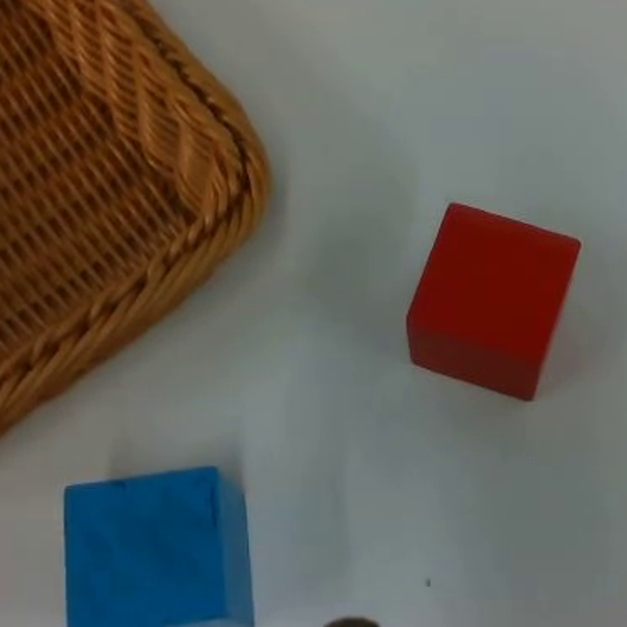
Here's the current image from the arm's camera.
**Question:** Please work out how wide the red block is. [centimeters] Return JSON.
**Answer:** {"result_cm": 4.9}

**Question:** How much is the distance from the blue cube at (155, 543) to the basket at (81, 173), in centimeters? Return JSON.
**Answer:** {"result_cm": 16.6}

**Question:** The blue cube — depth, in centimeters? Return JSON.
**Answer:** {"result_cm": 32.8}

